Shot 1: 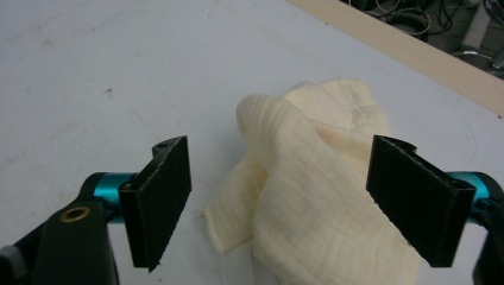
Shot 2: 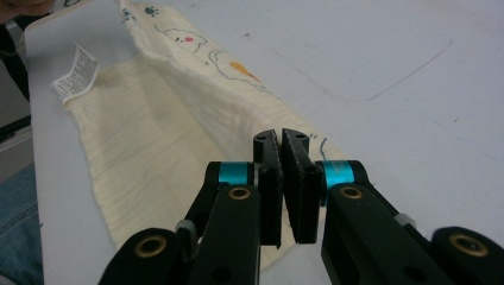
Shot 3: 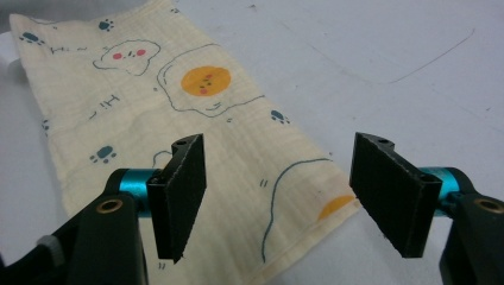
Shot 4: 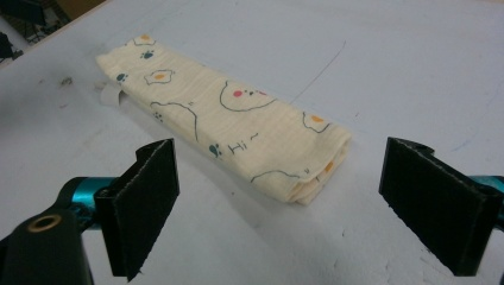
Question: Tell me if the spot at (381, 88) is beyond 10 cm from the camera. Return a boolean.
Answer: True

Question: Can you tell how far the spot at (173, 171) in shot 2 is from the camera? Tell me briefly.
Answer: Roughly 21.1 cm from the viewpoint.

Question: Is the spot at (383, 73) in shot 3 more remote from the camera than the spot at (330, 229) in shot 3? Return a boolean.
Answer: True

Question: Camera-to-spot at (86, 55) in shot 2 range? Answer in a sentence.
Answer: That's 32.5 cm.

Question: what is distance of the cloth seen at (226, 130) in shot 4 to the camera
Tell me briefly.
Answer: 20.3 cm from the camera.

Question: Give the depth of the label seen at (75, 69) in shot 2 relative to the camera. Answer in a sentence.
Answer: The label seen at (75, 69) in shot 2 sits about 31.6 cm away.

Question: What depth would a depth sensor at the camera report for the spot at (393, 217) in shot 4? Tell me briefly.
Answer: Looks like 16.0 cm.

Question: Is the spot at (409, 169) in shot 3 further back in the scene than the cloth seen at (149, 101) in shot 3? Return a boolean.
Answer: False

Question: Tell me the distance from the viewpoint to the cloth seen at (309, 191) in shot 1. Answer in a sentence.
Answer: The cloth seen at (309, 191) in shot 1 sits about 13.9 cm away.

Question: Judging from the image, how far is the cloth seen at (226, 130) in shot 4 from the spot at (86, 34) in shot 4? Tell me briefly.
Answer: approx 39.4 cm

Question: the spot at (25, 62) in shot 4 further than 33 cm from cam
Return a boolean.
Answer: True

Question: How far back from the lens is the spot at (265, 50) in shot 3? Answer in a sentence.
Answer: It's roughly 23.1 cm from the lens.

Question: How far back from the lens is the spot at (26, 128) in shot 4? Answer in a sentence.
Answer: Its depth is about 31.0 cm.

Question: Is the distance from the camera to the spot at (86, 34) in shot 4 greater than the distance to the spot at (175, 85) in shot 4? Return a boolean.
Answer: True

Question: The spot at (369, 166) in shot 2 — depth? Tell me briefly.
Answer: 18.5 cm.

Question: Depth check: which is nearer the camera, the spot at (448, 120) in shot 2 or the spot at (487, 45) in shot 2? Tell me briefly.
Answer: Closer: the spot at (448, 120) in shot 2

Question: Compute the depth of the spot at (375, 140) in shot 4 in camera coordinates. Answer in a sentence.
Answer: It's roughly 19.5 cm from the lens.

